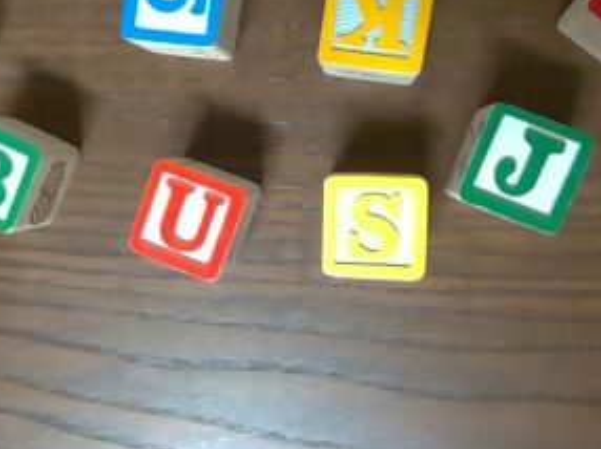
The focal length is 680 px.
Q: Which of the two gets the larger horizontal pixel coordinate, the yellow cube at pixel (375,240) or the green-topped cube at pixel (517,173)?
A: The green-topped cube
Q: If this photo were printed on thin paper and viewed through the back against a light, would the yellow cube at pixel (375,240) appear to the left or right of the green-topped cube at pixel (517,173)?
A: Right
